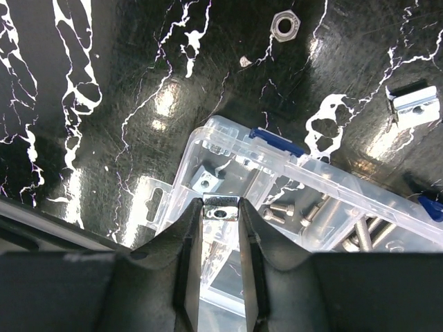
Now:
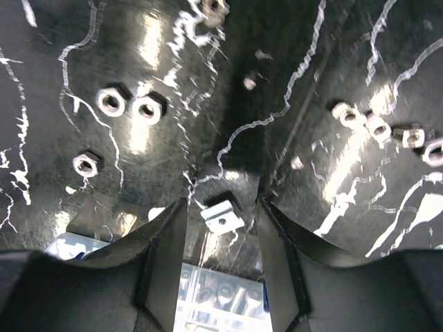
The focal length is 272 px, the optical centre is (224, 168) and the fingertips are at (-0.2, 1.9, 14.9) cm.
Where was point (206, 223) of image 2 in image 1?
[396, 113]
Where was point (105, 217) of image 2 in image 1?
[270, 101]
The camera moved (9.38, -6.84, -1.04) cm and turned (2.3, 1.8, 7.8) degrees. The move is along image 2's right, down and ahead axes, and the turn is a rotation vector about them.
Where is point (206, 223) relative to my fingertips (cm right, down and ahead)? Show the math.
Match in image 1: (396, 113)
Lens distortion: small
Corrected for the turn = (396, 113) rotated by (-2.3, -1.8, -7.8) degrees = (375, 104)
Parallax in x = 375 − 206 = 169 px
Pixels from centre = 375 − 224 = 151 px
Depth = (focal length × move right − pixels from centre × move ahead) / parallax = (272 × 9.38 − 151 × (-1.04)) / 169 = (2551.36 − (-157.04)) / 169 = 2708.4 / 169 = 16.0 cm
Right of the camera = (x − centre x) × depth / focal length = (206 − 224) × 16.0 / 272 = -1.1 cm
Down from the camera = (y − centre y) × depth / focal length = (223 − 168) × 16.0 / 272 = 3.2 cm
Offset = (right, down, depth) − fingertips = (-1.1, 3.2, 16.0) − (-0.2, 1.9, 14.9) = (-0.9, 1.3, 1.1) cm
Between the fingers? maybe
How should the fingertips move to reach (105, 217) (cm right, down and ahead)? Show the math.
Match in image 1: (270, 101)
Lens distortion: small
Corrected for the turn = (270, 101) rotated by (-2.3, -1.8, -7.8) degrees = (252, 108)
Parallax in x = 252 − 105 = 147 px
Pixels from centre = 252 − 224 = 28 px
Depth = (focal length × move right − pixels from centre × move ahead) / parallax = (272 × 9.38 − 28 × (-1.04)) / 147 = (2551.36 − (-29.12)) / 147 = 2580.48 / 147 = 17.6 cm
Right of the camera = (x − centre x) × depth / focal length = (105 − 224) × 17.6 / 272 = -7.7 cm
Down from the camera = (y − centre y) × depth / focal length = (217 − 168) × 17.6 / 272 = 3.2 cm
Offset = (right, down, depth) − fingertips = (-7.7, 3.2, 17.6) − (-0.2, 1.9, 14.9) = (-7.5, 1.3, 2.7) cm
Between the fingers? no
